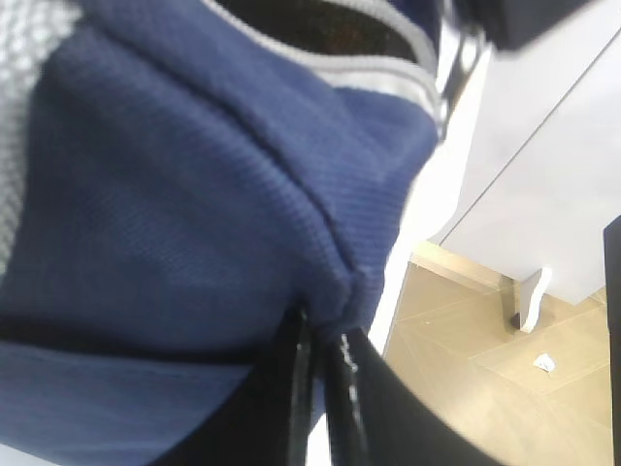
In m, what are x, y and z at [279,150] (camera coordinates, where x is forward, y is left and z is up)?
(0.094, 0.006, 0.013)

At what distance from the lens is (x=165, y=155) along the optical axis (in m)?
0.093

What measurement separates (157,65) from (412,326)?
36.68 inches

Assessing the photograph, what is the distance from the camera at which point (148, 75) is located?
0.294 ft

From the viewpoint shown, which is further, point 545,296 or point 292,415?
point 545,296

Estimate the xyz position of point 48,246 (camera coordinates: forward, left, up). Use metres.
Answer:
(0.104, 0.057, -0.006)

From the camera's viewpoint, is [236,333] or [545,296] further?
[545,296]

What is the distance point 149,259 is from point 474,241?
3.238ft

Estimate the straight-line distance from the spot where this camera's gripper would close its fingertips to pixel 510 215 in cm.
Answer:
91.0

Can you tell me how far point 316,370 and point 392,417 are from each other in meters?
0.027

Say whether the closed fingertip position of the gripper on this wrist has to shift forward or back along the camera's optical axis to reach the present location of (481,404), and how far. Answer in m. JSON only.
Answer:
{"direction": "forward", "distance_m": 0.781}

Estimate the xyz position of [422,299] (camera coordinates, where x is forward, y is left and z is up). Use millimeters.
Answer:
(1004, -235, -172)

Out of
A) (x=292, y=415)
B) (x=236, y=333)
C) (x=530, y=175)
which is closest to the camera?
(x=292, y=415)

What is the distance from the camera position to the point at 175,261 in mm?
104

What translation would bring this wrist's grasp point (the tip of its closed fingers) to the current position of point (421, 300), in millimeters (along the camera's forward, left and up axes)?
(882, -230, -138)

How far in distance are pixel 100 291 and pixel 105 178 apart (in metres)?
0.027

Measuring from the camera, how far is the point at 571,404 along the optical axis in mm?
956

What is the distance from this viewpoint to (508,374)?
956mm

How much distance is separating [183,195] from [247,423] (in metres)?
0.047

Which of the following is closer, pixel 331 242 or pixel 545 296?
pixel 331 242

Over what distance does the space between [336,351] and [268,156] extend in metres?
0.041

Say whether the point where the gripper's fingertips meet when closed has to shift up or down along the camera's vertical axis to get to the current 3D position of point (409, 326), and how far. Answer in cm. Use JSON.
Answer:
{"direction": "down", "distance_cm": 18.2}

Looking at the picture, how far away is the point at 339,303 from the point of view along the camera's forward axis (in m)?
0.099

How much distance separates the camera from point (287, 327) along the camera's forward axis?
10.4 centimetres

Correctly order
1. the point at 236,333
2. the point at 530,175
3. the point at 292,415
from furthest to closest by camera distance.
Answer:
the point at 530,175 > the point at 236,333 > the point at 292,415

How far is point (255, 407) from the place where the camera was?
3.01 inches

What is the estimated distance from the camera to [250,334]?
0.362 feet
